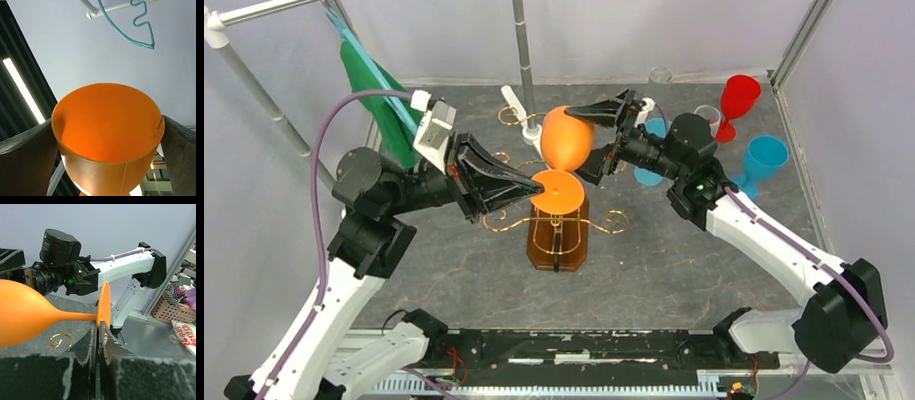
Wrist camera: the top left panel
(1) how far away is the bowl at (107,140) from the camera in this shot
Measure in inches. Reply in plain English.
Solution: In camera coordinates, the bowl at (107,140) has a depth of 7 in.
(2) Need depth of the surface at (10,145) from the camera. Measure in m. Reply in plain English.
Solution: From the lens, the surface at (10,145) is about 0.09 m away.
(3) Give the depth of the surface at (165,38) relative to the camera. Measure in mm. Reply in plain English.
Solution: The surface at (165,38) appears at a camera distance of 609 mm.
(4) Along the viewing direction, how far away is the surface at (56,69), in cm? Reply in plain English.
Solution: Looking through the camera, the surface at (56,69) is about 82 cm away.
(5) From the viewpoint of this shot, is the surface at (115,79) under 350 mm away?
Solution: no
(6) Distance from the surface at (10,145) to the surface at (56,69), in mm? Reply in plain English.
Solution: The surface at (56,69) and the surface at (10,145) are 764 mm apart.
